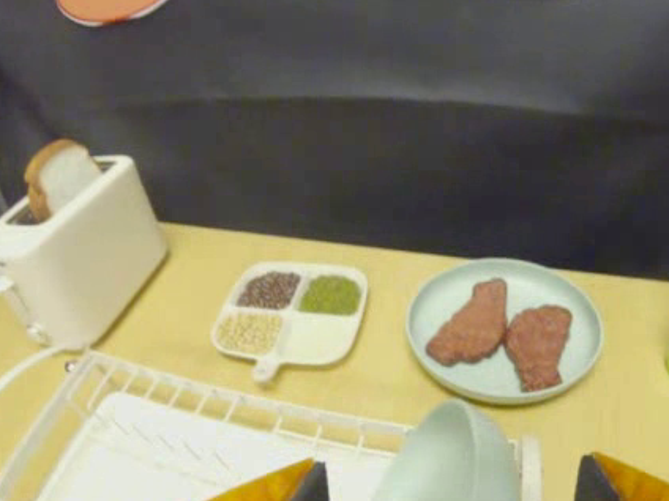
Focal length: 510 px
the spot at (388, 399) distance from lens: 0.453 metres
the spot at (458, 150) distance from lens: 0.659 metres
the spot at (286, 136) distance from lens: 0.721 metres
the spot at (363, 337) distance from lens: 0.530 metres
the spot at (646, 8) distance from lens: 0.458 metres
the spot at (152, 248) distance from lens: 0.647 metres
